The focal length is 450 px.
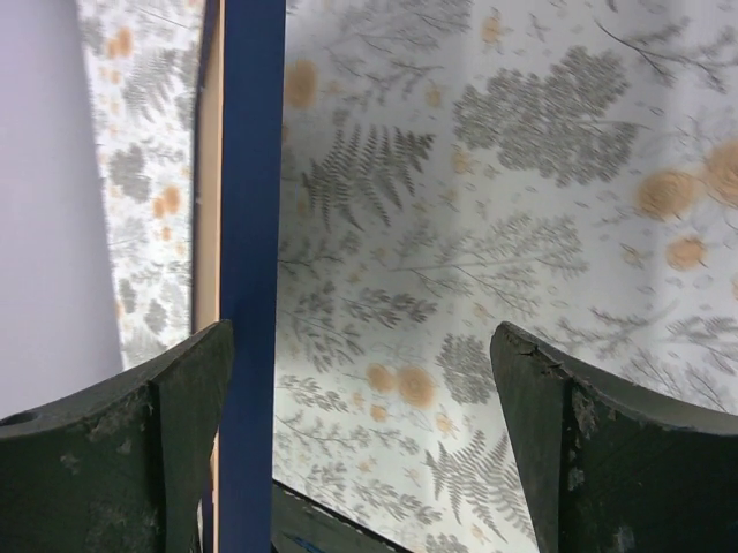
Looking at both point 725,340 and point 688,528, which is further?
point 725,340

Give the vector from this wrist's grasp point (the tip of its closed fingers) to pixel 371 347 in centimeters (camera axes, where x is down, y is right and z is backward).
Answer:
(5.0, 0.7, -29.4)

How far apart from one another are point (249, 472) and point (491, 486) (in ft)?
0.960

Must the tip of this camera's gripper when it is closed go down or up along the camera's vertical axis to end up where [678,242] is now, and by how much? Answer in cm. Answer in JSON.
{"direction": "up", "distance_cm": 4.0}

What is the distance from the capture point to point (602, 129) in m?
0.294

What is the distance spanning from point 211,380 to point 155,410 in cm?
3.4

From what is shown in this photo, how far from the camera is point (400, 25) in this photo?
37.1 centimetres

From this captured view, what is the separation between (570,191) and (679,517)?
282 mm

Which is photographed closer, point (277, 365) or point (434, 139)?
point (434, 139)

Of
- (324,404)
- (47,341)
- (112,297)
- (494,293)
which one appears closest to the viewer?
(494,293)

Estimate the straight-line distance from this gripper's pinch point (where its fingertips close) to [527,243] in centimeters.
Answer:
22.7

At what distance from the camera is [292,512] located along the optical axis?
0.559 metres

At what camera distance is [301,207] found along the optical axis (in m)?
0.472

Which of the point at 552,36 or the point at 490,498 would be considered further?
the point at 490,498

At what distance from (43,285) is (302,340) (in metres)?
0.531

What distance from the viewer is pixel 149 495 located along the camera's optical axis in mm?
91

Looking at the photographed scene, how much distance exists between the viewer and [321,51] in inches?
16.75

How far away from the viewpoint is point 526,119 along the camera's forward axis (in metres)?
0.323

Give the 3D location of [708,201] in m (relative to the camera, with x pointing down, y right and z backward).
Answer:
(-0.046, 0.203, -0.266)

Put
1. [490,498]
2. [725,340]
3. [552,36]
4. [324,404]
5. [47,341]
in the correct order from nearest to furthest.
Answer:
[725,340] < [552,36] < [490,498] < [324,404] < [47,341]

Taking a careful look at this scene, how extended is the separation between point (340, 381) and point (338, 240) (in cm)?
15.0

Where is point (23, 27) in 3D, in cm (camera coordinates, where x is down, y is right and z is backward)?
(-39.0, -53.2, -69.6)

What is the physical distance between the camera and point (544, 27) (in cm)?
30.6

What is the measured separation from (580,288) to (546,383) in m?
0.241

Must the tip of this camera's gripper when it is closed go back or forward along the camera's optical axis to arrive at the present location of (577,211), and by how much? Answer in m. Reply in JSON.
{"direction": "forward", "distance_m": 0.162}

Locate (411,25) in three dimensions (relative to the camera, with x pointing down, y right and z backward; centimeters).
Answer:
(-20.6, 3.6, -36.5)

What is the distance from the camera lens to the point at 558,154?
12.32 inches
